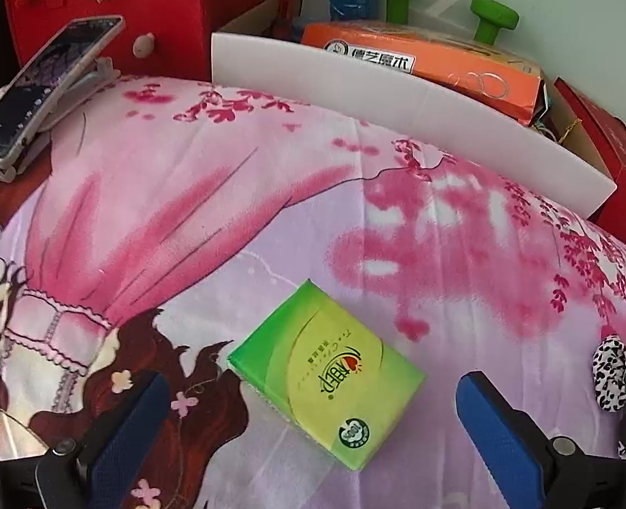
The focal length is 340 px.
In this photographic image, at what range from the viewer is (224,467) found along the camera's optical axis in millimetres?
110

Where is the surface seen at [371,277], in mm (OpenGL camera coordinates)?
(29, -11, -170)

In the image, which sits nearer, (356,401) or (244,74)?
(356,401)

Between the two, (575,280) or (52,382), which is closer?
(52,382)

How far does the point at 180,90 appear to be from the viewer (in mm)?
241

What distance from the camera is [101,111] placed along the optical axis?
0.700 feet

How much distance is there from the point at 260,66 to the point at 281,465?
11.14 inches

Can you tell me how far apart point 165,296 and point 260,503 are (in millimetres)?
99

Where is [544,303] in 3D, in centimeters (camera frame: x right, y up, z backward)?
(15.1, -2.9, -18.4)

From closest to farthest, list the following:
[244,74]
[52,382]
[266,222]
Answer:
1. [52,382]
2. [266,222]
3. [244,74]

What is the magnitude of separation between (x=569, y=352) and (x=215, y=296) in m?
0.215

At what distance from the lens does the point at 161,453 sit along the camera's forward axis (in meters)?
0.108

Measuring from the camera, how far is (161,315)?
14.0 centimetres

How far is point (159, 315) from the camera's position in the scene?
5.51 inches

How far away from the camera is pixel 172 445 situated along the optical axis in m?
0.111

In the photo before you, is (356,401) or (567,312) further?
(567,312)

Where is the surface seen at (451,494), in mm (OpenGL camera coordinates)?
(63, -106, -115)

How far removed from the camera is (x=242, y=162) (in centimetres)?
20.0

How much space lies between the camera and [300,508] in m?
0.106

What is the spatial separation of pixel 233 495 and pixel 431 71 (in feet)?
1.051

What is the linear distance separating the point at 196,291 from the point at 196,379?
0.041 metres

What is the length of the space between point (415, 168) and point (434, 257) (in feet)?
0.243

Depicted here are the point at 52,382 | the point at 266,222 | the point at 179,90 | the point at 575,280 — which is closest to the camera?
the point at 52,382
